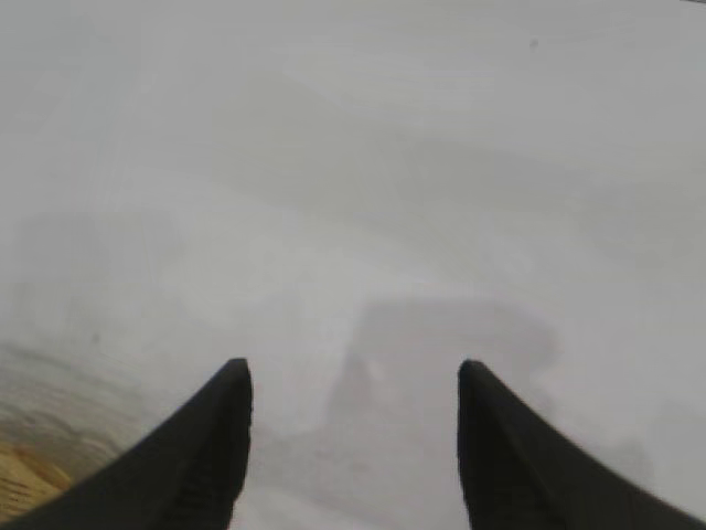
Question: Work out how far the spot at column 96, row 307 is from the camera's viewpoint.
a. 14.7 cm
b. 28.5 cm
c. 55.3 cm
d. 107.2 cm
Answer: b.

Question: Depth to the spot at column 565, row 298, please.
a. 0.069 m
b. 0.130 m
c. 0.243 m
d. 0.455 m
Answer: c.

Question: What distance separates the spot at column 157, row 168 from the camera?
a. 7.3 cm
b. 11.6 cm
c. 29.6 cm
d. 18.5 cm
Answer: c.

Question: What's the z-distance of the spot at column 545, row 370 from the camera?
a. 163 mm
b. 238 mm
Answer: b.

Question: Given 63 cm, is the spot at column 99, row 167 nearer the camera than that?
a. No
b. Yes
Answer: b.

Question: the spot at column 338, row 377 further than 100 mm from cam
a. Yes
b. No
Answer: a.

